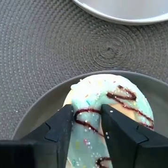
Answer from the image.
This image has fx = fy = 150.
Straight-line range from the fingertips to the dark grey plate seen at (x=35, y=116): 7 centimeters.
